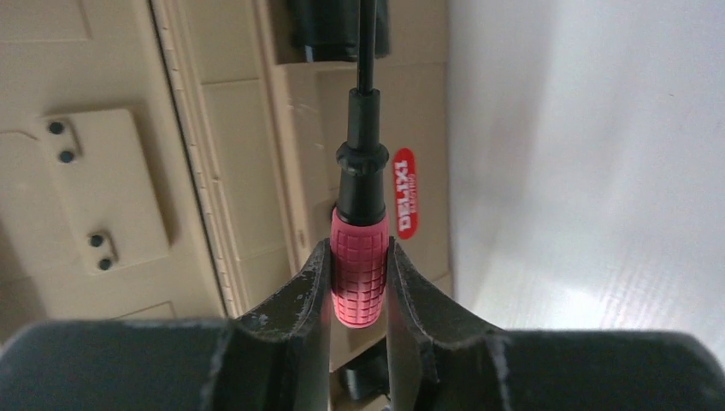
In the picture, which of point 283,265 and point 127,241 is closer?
point 127,241

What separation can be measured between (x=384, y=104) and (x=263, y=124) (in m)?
0.201

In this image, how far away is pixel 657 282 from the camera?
0.234m

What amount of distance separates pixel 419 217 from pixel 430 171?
42 millimetres

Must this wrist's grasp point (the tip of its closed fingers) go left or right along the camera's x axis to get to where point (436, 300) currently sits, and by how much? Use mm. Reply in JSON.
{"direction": "right", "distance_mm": 18}

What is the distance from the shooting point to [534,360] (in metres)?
0.032

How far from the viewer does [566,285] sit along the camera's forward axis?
11.20 inches

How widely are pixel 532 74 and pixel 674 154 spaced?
102 mm

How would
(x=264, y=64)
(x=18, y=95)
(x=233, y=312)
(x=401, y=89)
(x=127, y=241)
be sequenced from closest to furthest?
(x=264, y=64) < (x=401, y=89) < (x=18, y=95) < (x=127, y=241) < (x=233, y=312)

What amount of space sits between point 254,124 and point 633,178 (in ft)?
1.177

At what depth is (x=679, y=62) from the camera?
19.7 centimetres

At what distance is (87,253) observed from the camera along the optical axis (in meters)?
0.398

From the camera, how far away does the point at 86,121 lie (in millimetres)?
371

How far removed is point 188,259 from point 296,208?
295 millimetres

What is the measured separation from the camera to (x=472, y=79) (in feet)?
0.993

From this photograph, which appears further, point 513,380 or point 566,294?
point 566,294

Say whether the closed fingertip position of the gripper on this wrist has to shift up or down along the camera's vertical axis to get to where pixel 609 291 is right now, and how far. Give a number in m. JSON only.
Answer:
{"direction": "down", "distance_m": 0.044}

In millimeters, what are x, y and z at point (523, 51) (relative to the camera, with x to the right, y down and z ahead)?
(114, -110, 263)

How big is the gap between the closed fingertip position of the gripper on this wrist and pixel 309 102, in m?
0.102

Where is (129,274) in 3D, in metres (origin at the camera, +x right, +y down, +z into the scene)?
(-0.275, 0.080, 0.426)

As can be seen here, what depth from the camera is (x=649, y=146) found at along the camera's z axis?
0.714 ft

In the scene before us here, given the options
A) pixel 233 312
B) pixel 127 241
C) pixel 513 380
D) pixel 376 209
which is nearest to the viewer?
pixel 513 380

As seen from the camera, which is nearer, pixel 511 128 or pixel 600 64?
pixel 600 64

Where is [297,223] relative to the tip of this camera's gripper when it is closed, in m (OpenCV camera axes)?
(-0.042, -0.005, 0.086)

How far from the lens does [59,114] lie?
0.368 meters

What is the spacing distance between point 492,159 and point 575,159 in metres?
0.068

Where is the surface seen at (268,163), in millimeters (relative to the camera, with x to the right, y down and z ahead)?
(-116, -51, 439)
